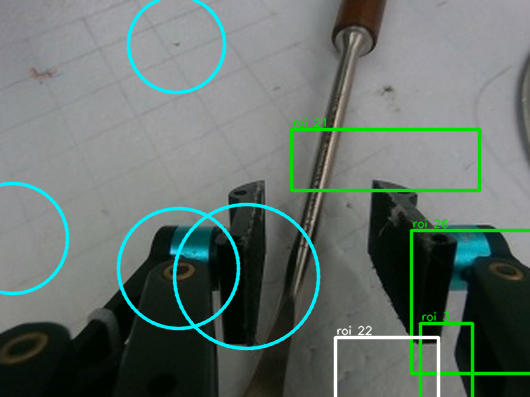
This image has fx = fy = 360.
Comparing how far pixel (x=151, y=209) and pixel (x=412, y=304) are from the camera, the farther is pixel (x=151, y=209).
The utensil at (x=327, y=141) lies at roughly 125 millimeters from the camera.
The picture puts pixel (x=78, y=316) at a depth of 112 millimeters.
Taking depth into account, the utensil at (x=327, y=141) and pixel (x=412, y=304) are 68 millimeters apart.
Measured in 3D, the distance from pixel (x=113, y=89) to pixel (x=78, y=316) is 85 millimeters.
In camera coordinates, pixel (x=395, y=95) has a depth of 140 millimeters.
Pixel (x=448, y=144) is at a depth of 131 millimeters.
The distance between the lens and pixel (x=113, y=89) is 144 millimeters.
